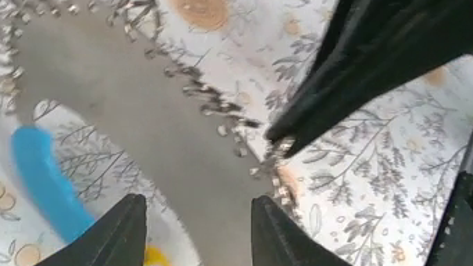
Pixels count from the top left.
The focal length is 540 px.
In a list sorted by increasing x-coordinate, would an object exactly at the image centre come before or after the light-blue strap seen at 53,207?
after

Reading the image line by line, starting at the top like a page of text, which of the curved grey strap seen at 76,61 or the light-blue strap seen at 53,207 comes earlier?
the curved grey strap

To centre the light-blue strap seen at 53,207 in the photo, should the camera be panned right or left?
left

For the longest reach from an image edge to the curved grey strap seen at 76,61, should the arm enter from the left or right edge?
right

